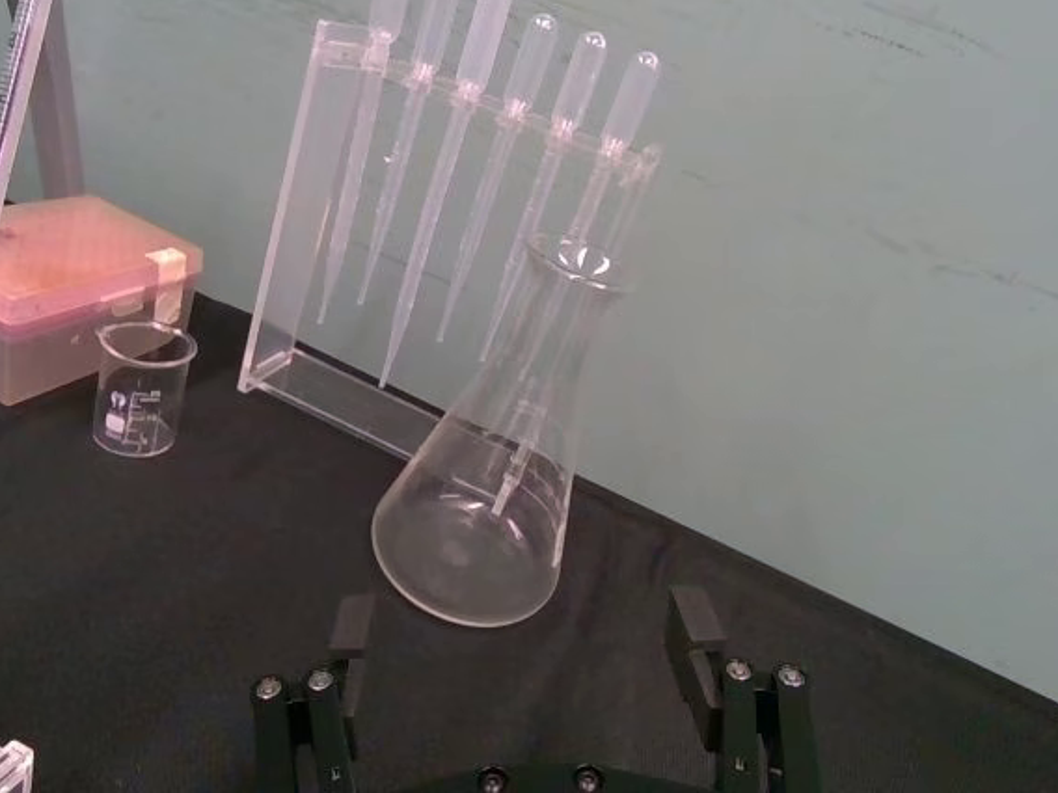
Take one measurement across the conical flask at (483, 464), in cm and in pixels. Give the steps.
True span ~ 15.8 cm
Edge pixels: (449, 621), (534, 236)
Apparent span = sqrt((534 - 449)**2 + (621 - 236)**2) = 394 px
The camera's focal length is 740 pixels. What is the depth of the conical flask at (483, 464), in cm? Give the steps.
Distance = focal length * true span / apparent span = 740 * 15.8 / 394 = 29.7 cm
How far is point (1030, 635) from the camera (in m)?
0.602
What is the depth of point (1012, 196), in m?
0.513
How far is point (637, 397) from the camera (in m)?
0.656
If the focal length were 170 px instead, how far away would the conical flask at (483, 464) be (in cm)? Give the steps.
Distance = focal length * true span / apparent span = 170 * 15.8 / 394 = 6.8 cm
